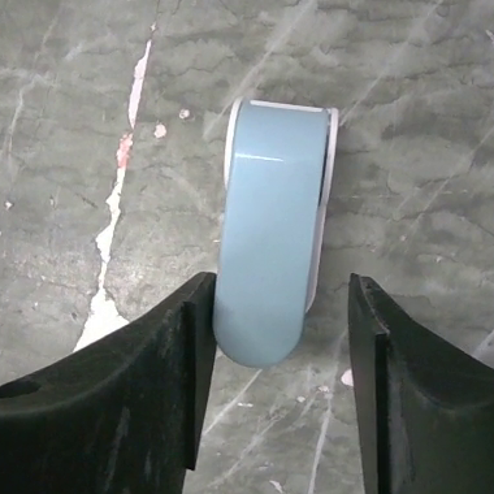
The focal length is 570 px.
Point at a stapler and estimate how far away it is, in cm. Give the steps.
Position in the image: (271, 211)
Endpoints: (258, 366), (285, 104)
Size in pixels = √((285 − 258)² + (366 − 104)²) = 263 px
Actual size ≈ 6.5 cm
Depth = focal length × actual size / size in pixels = 570 × 6.5 / 263 = 14.1 cm
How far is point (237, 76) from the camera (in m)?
0.16
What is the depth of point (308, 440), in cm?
18.4
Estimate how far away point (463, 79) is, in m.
0.16
